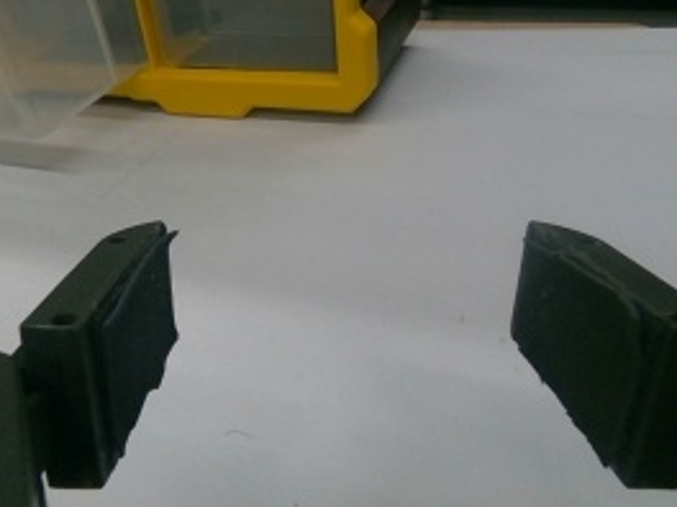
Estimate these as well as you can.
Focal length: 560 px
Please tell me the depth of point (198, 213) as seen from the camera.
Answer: 24.7 centimetres.
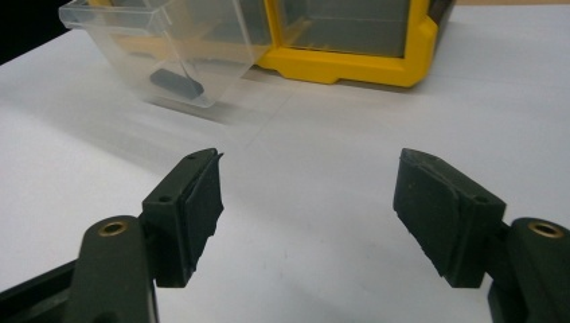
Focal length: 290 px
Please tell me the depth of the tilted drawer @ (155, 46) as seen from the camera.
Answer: 20.6 centimetres.
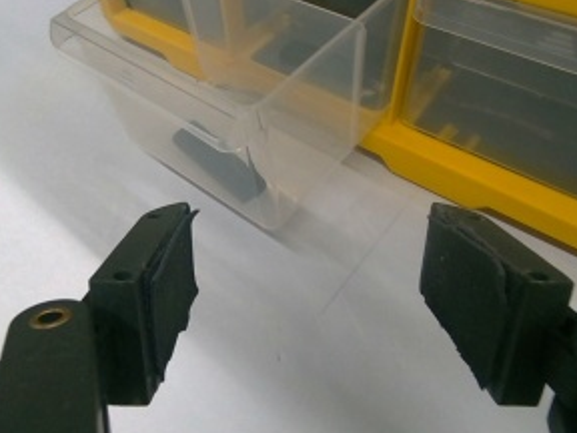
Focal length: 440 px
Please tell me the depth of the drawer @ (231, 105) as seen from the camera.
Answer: 14.9 centimetres.
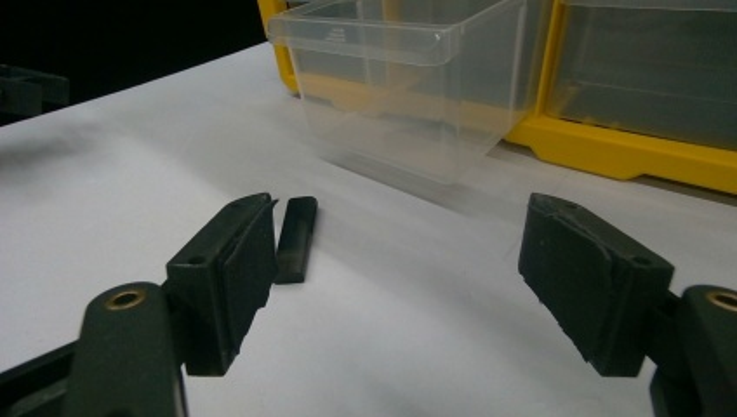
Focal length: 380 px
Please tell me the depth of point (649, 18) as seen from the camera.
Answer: 18.7 centimetres.
